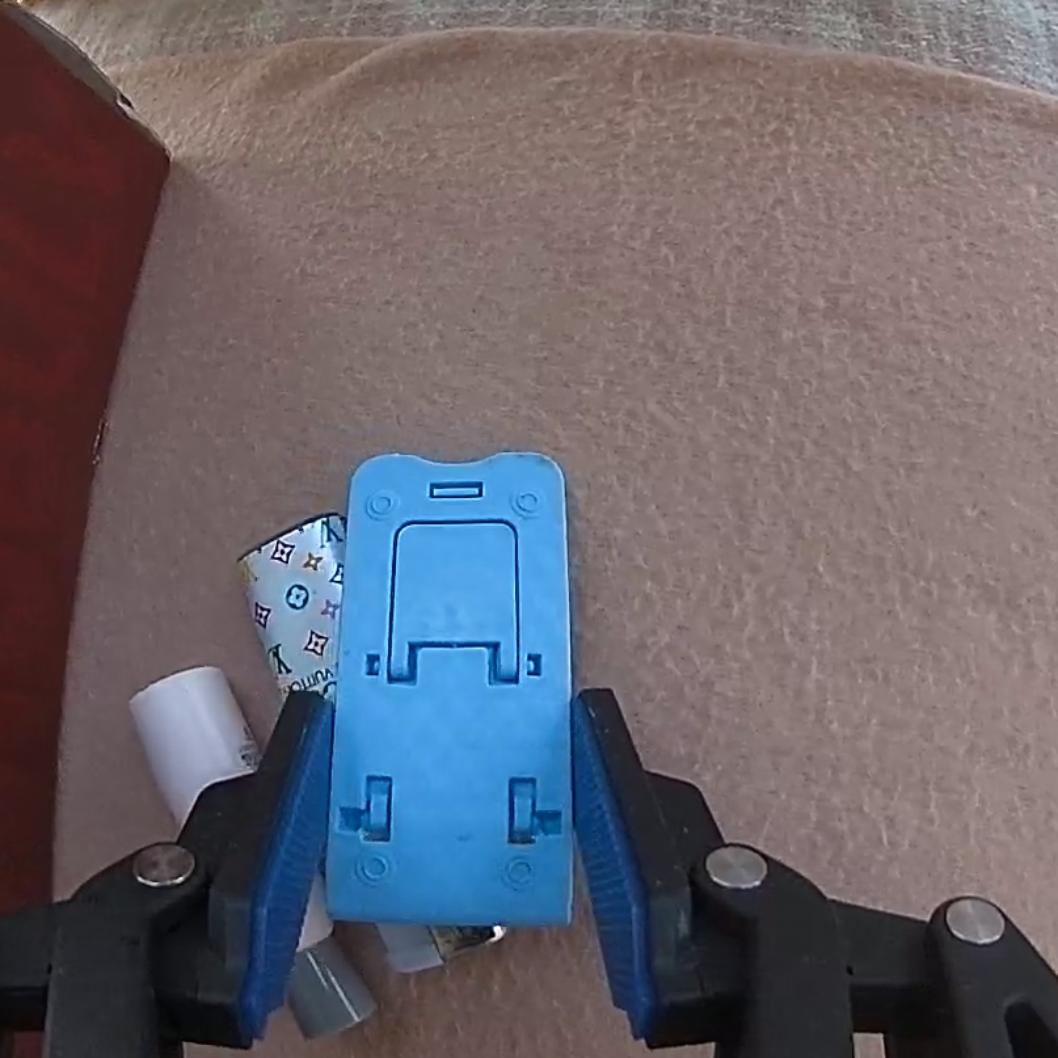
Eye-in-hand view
- What's the depth to the patterned wrapper (millimetres)? Reply in plain English.
- The distance from the camera to the patterned wrapper is 141 millimeters.
- I'm curious how wide the blue phone stand is. (in millimetres) Reply in plain English.
- In reality, the blue phone stand is 37 millimeters wide.
- Let me know the depth of the small white tube. (in millimetres) Reply in plain English.
- The camera's distance to the small white tube comes out to 134 millimeters.
- The blue phone stand — depth (millimetres)? Reply in plain English.
- By my estimate, the blue phone stand is 120 millimeters from the camera.
